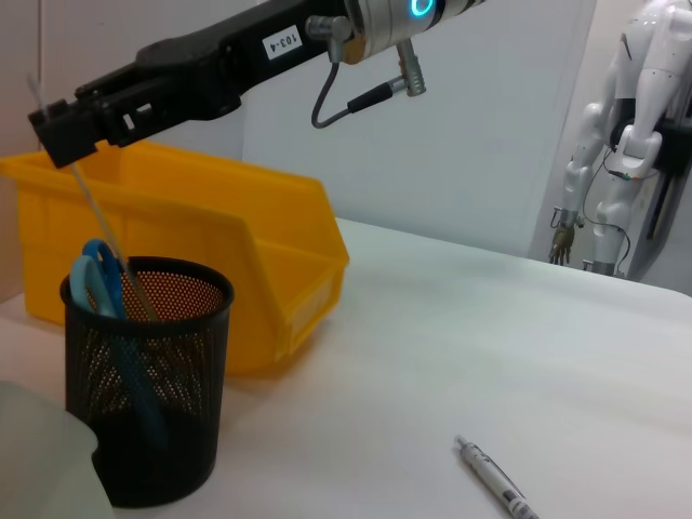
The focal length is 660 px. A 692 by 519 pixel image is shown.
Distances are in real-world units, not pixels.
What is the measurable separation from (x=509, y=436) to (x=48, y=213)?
34.5 centimetres

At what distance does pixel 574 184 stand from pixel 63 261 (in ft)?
6.72

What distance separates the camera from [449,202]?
32.85 inches

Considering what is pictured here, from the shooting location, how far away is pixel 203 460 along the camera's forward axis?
349mm

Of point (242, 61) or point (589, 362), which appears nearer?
point (242, 61)

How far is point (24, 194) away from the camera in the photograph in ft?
1.48

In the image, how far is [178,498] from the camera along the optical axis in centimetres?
34.1

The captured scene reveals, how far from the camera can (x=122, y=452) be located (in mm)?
319

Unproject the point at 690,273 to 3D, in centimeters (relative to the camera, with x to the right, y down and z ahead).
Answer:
(102.1, 3.1, 193.0)

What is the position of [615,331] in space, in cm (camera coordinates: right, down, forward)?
(26.4, 6.6, 63.4)

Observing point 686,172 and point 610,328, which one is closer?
point 610,328

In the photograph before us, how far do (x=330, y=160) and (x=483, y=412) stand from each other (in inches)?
18.75

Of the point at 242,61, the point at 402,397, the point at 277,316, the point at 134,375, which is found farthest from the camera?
the point at 402,397

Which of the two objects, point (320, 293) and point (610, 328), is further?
point (610, 328)

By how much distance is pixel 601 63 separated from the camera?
221.0cm

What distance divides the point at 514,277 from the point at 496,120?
0.638 feet

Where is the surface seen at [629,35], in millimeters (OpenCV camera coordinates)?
(800, -625, 1826)

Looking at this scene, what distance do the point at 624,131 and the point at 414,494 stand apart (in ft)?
5.33

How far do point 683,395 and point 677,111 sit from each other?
5.083 feet

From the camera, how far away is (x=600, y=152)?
7.092 ft

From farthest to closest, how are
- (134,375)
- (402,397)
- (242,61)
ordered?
1. (402,397)
2. (242,61)
3. (134,375)

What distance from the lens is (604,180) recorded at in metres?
1.97

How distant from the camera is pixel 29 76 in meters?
0.48
